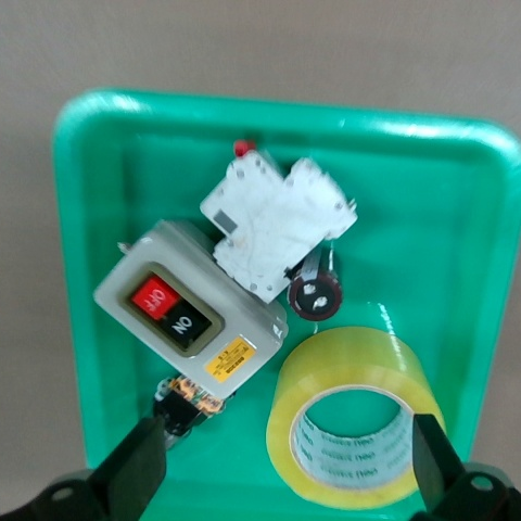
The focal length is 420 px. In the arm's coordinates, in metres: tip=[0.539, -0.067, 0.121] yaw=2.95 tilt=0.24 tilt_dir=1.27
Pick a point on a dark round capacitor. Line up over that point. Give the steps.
Dark round capacitor: pixel (315, 295)
Spot straight below the gripper: (305, 297)
Gap right in the picture ≈ 0.009 m
Gap up in the picture ≈ 0.023 m
Picture right, in the arm's axes = (cos(yaw), sin(yaw)) = (cos(2.95), sin(2.95)) = (-0.982, 0.190)
Picture up, in the arm's axes = (-sin(yaw), cos(yaw)) = (-0.190, -0.982)
Move = gap right · picture right + gap up · picture up = 0.009 · (-0.982, 0.190) + 0.023 · (-0.190, -0.982) = (-0.013, -0.021) m
Goal = tip + move = (0.539, -0.067) + (-0.013, -0.021) = (0.526, -0.088) m
Length of the move = √((-0.013)² + (-0.021)²) = 0.025 m
Lined up before moving (within 0.02 m)? 0.025 ≥ 0.02, so no
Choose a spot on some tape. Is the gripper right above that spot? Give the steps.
Tape: pixel (343, 472)
Spot straight below the gripper: (305, 297)
Gap right in the picture ≈ 0.024 m
Gap up in the picture ≈ -0.115 m
Picture right, in the arm's axes = (cos(yaw), sin(yaw)) = (cos(2.95), sin(2.95)) = (-0.982, 0.190)
Picture up, in the arm's axes = (-sin(yaw), cos(yaw)) = (-0.190, -0.982)
Move = gap right · picture right + gap up · picture up = 0.024 · (-0.982, 0.190) + (-0.115) · (-0.190, -0.982) = (-0.002, 0.117) m
Goal = tip + move = (0.539, -0.067) + (-0.002, 0.117) = (0.537, 0.050) m
Length of the move = √((-0.002)² + 0.117²) = 0.117 m
Lined up (within 0.02 m)? 0.117 ≥ 0.02, so no
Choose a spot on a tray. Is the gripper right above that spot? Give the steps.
Tray: pixel (440, 183)
Spot straight below the gripper: (305, 297)
Gap right in the picture ≈ 0.084 m
Gap up in the picture ≈ 0.074 m
Picture right, in the arm's axes = (cos(yaw), sin(yaw)) = (cos(2.95), sin(2.95)) = (-0.982, 0.190)
Picture up, in the arm's axes = (-sin(yaw), cos(yaw)) = (-0.190, -0.982)
Move = gap right · picture right + gap up · picture up = 0.084 · (-0.982, 0.190) + 0.074 · (-0.190, -0.982) = (-0.097, -0.057) m
Goal = tip + move = (0.539, -0.067) + (-0.097, -0.057) = (0.442, -0.124) m
Length of the move = √((-0.097)² + (-0.057)²) = 0.113 m
Lined up (within 0.02 m)? 0.113 ≥ 0.02, so no
